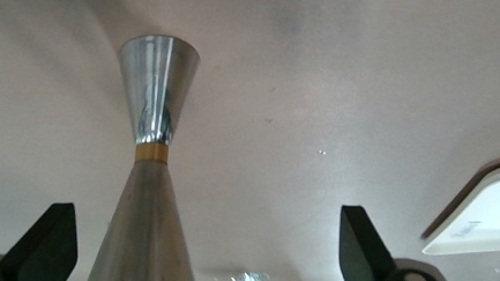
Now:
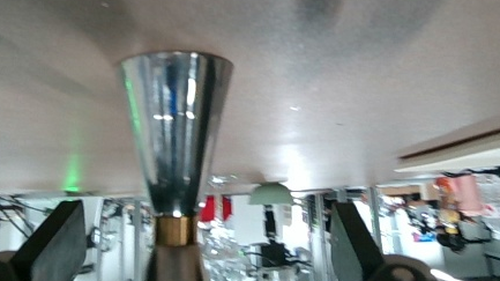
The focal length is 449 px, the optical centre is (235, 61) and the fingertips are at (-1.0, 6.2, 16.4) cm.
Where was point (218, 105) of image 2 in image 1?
[189, 83]
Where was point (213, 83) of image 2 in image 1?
[183, 63]
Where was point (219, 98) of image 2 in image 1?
[189, 78]
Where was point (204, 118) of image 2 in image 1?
[176, 86]
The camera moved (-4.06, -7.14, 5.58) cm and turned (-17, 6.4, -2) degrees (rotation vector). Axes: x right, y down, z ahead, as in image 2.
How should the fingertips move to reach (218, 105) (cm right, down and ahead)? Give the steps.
Match in image 1: (189, 83)
Lens distortion: small
With the camera's turn undone = (189, 83) rotated by (17, -6.4, 2) degrees = (137, -56)
Shift in y = -56 − 105 = -161 px
Pixels from centre = -56 − 61 = -117 px
Depth = (focal length × move down − pixels from centre × move ahead) / shift = (449 × (-7.14) − (-117) × 5.58) / (-161) = (-3205.86 − (-652.86)) / (-161) = -2553 / (-161) = 15.9 cm
Right of the camera = (x − centre x) × depth / focal length = (218 − 235) × 15.9 / 449 = -0.6 cm
Down from the camera = (y − centre y) × depth / focal length = (105 − 61) × 15.9 / 449 = 1.6 cm
From the fingertips = (right, down, depth) − fingertips = (-0.6, 1.6, 15.9) − (-1.0, 6.2, 16.4) = (0.4, -4.6, -0.5) cm
Would the fingertips close on that exact spot? no
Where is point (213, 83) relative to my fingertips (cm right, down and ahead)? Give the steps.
Match in image 1: (183, 63)
Lens distortion: small
With the camera's turn undone = (183, 63) rotated by (17, -6.4, 2) degrees = (130, -78)
Shift in y = -78 − 83 = -161 px
Pixels from centre = -78 − 61 = -139 px
Depth = (focal length × move down − pixels from centre × move ahead) / shift = (449 × (-7.14) − (-139) × 5.58) / (-161) = (-3205.86 − (-775.62)) / (-161) = -2430.24 / (-161) = 15.1 cm
Right of the camera = (x − centre x) × depth / focal length = (213 − 235) × 15.1 / 449 = -0.7 cm
Down from the camera = (y − centre y) × depth / focal length = (83 − 61) × 15.1 / 449 = 0.7 cm
From the fingertips = (right, down, depth) − fingertips = (-0.7, 0.7, 15.1) − (-1.0, 6.2, 16.4) = (0.3, -5.5, -1.3) cm
Would the fingertips close on that exact spot? no
